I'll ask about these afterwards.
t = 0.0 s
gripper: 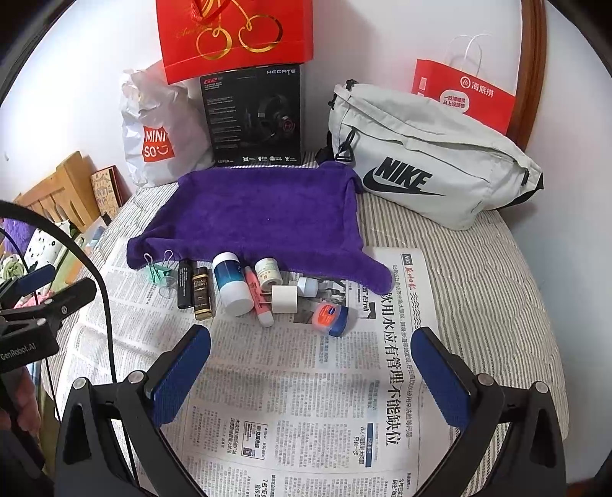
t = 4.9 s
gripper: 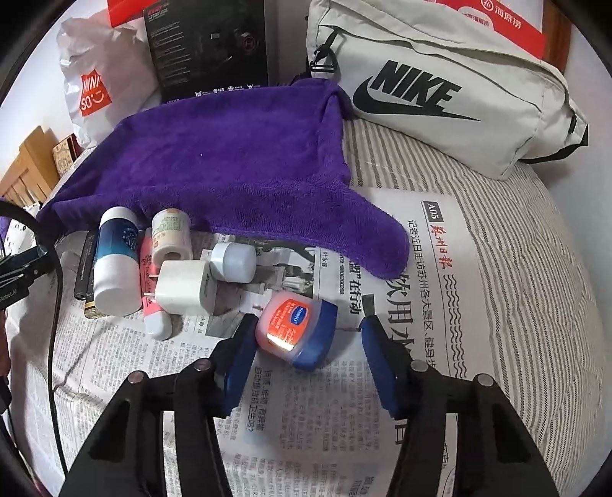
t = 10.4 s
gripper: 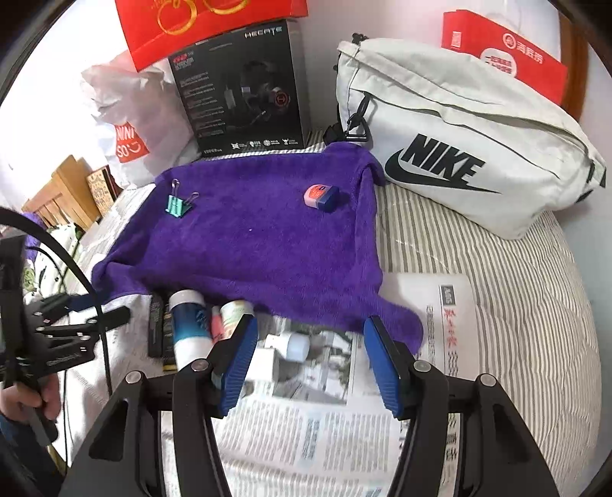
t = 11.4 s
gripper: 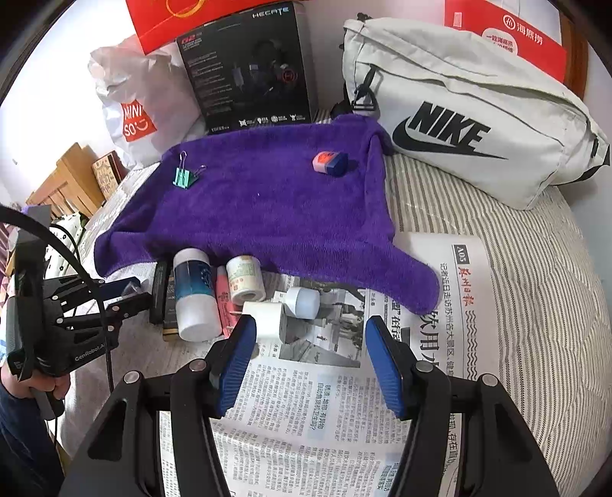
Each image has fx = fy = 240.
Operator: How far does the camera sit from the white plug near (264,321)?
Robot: 0.154 meters.
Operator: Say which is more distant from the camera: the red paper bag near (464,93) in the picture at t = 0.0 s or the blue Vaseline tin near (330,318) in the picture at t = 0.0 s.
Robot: The red paper bag.
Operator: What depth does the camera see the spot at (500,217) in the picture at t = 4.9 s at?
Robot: 0.176 meters.
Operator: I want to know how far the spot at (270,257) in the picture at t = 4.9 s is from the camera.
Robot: 0.148 meters.
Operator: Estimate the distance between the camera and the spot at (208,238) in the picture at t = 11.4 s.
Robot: 0.188 meters.
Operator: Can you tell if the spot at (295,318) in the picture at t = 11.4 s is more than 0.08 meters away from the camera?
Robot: Yes.
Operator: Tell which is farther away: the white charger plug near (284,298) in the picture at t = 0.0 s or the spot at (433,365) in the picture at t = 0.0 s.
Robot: The white charger plug near (284,298) in the picture at t = 0.0 s.
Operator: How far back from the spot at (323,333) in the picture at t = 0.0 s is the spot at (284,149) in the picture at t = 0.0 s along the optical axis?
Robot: 0.216 meters.
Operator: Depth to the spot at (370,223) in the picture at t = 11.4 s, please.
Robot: 0.181 meters.
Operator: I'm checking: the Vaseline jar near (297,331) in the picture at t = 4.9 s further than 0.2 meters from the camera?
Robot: No.
